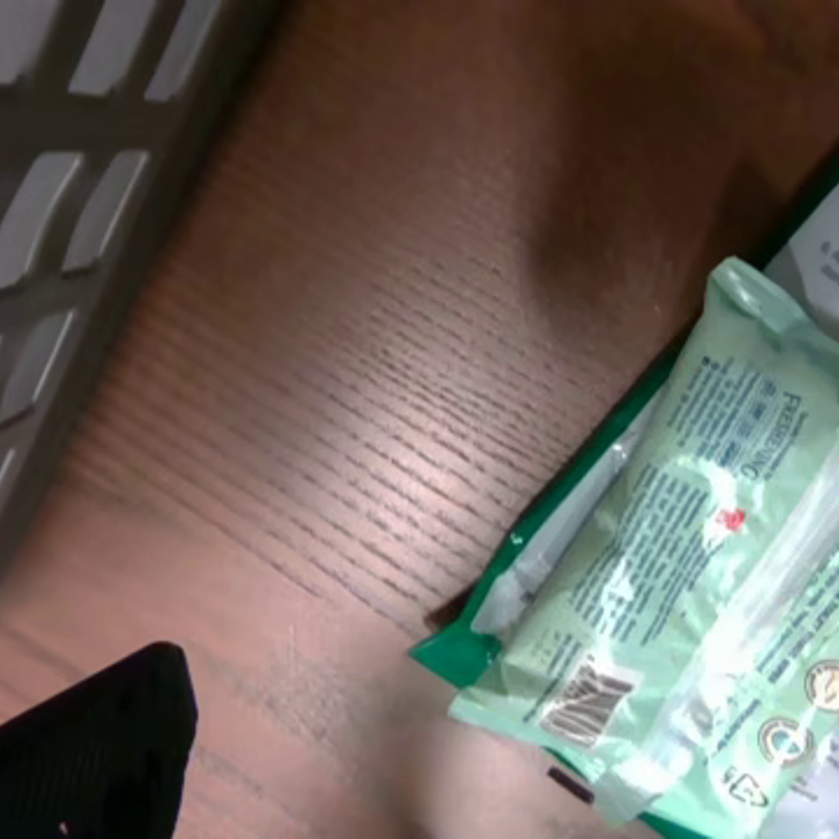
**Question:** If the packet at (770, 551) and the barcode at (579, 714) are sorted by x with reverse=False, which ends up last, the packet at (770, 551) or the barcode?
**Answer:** the packet

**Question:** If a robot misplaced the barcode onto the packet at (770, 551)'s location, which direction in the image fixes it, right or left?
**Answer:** left

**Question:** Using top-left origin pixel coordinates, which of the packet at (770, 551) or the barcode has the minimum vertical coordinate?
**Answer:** the packet

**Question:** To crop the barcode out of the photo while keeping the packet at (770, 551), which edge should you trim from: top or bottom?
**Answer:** bottom

